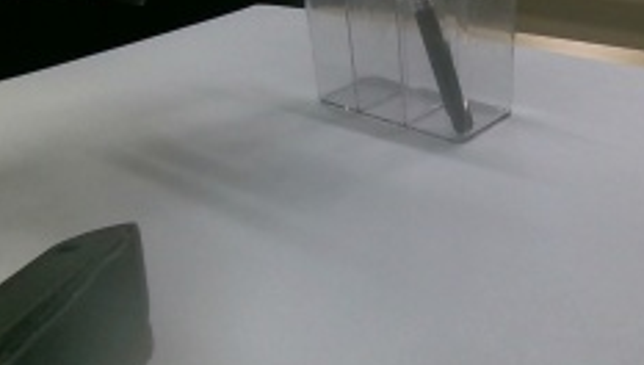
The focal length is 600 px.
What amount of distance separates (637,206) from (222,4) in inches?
36.47

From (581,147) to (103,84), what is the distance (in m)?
0.387

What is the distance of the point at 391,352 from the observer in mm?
211

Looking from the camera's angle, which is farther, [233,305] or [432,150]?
[432,150]

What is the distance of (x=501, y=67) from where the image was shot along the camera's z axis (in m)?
0.349

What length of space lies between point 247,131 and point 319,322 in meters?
0.197

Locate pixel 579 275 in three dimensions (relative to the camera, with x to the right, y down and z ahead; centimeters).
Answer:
(10.3, 3.7, 23.1)

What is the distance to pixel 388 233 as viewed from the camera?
0.276m

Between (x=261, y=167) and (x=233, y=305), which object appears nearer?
(x=233, y=305)

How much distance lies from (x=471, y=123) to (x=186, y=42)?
36.0cm

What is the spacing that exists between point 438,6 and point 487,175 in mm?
92

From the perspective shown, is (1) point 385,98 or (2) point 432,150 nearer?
(2) point 432,150

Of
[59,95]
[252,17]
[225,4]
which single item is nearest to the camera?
[59,95]

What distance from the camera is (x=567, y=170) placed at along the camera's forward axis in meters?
0.303

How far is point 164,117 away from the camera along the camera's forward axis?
0.439 meters

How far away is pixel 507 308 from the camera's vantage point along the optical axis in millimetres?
222

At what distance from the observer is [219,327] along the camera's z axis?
0.236 meters

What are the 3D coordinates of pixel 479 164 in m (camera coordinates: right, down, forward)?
(0.086, -0.010, 0.322)

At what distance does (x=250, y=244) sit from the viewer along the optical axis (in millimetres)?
284

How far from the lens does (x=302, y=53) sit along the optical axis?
1.763 feet

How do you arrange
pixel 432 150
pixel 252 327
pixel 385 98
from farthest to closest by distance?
pixel 385 98 → pixel 432 150 → pixel 252 327

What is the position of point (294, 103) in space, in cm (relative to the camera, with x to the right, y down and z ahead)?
(-1.8, -5.6, 43.4)

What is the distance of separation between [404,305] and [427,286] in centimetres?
1.4
